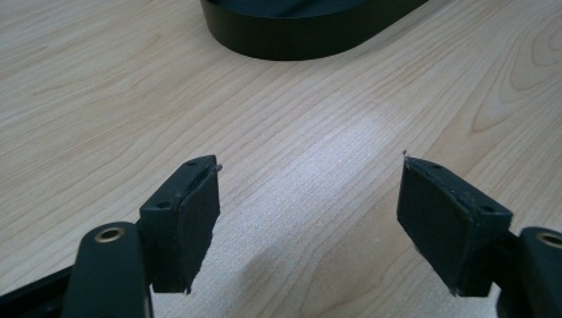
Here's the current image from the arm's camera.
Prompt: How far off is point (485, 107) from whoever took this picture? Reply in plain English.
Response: Point (485, 107) sits 16.1 cm from the camera.

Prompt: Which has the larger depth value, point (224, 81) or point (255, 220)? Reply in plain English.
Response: Of point (224, 81) and point (255, 220), the camera is farther from point (224, 81).

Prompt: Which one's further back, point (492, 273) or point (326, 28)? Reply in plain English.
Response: Of point (492, 273) and point (326, 28), the camera is farther from point (326, 28).

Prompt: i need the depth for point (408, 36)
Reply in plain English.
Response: In this image, the depth of point (408, 36) is roughly 20.5 cm.

